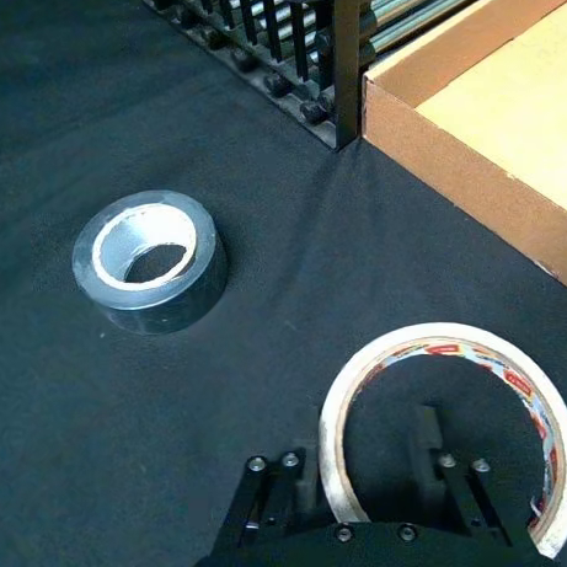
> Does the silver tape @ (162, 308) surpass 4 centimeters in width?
yes
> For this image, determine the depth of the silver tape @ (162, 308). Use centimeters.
around 18.7 centimeters
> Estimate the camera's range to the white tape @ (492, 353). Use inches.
around 7.4 inches
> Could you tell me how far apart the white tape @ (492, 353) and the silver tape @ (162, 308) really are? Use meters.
around 0.129 meters
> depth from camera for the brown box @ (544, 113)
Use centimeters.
around 26.9 centimeters
